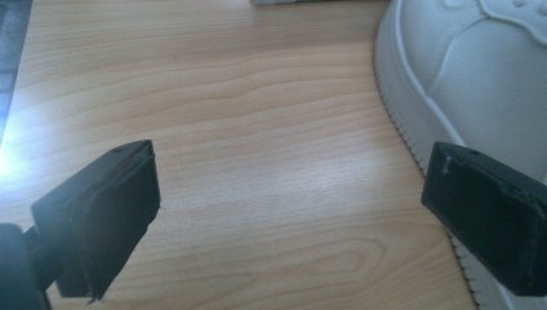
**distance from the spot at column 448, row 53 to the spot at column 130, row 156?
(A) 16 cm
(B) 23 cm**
A

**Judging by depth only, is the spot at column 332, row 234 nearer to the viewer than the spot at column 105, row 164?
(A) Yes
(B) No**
B

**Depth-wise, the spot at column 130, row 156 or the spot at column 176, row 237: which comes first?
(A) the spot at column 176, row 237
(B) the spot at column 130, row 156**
B

